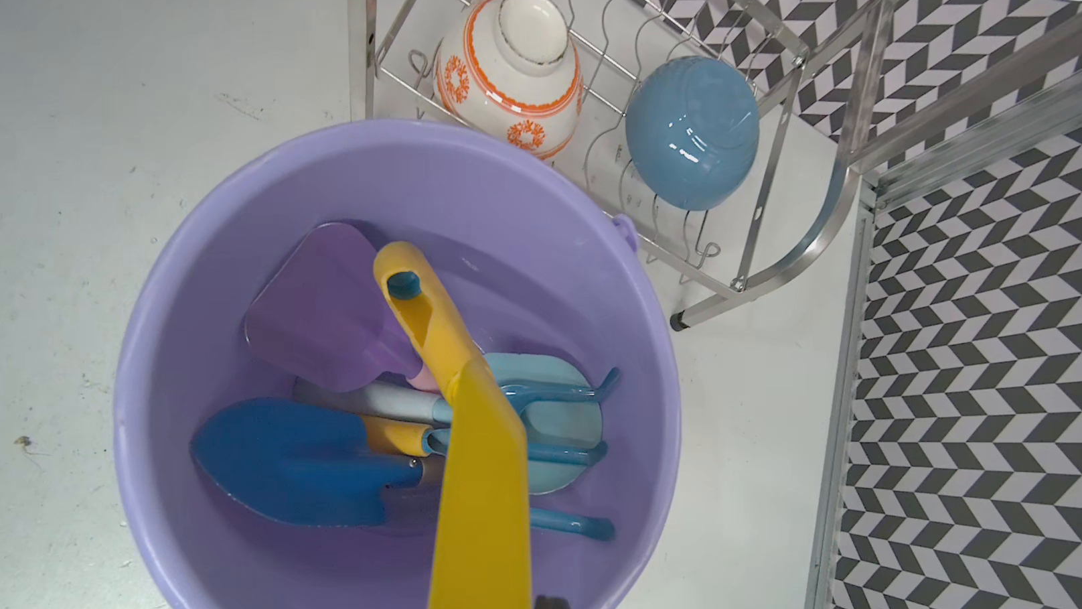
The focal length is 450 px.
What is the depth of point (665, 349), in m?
0.21
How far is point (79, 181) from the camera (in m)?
0.29
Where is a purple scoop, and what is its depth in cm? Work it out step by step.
Location: (321, 325)
Endpoints: (293, 252), (350, 390)
Span in the image = sqrt((350 - 293)**2 + (390 - 252)**2) = 149 px
Real span ~ 7.8 cm
Distance = focal length * real span / span in the image = 450 * 7.8 / 149 = 23.6 cm
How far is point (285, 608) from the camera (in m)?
0.17
